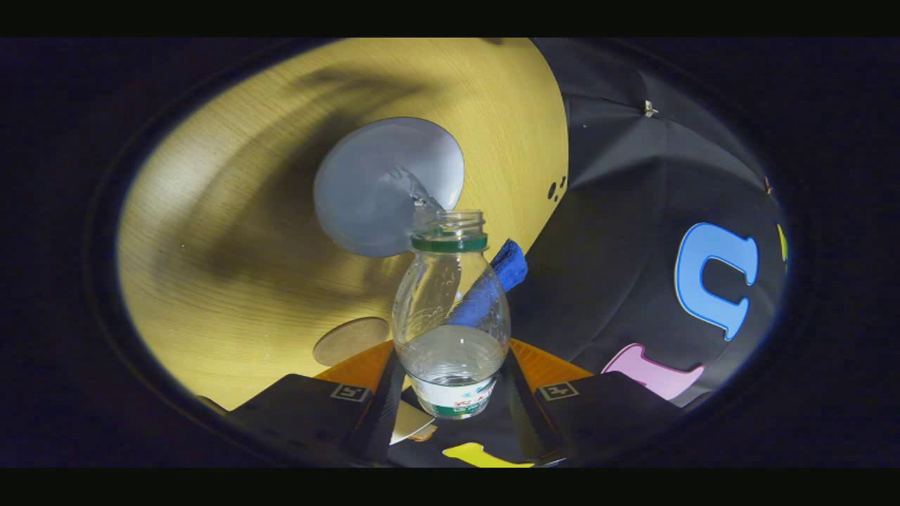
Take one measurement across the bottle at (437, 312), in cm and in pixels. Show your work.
True size: about 6.0 cm
Edges: (393, 310), (509, 317)
Size in pixels = sqrt((509 - 393)^2 + (317 - 310)^2) = 116 px
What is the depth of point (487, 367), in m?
0.103
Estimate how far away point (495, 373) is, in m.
0.109
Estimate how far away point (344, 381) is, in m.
0.080
